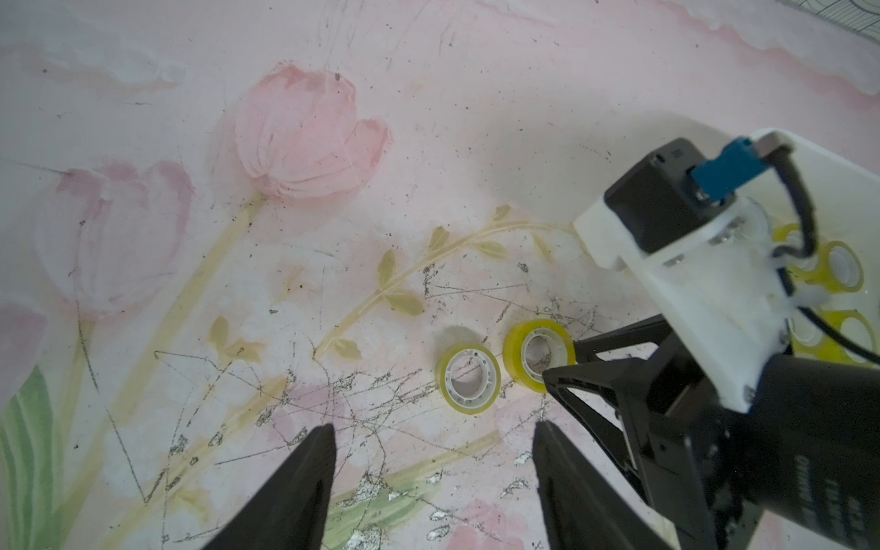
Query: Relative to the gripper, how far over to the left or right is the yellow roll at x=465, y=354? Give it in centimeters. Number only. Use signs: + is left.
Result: -2.1
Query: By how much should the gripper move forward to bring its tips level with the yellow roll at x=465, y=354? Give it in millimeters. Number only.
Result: 101
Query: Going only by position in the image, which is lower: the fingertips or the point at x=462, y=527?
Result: the point at x=462, y=527
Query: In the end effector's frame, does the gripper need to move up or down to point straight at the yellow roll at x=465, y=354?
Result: down
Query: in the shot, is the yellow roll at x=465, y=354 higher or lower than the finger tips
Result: higher
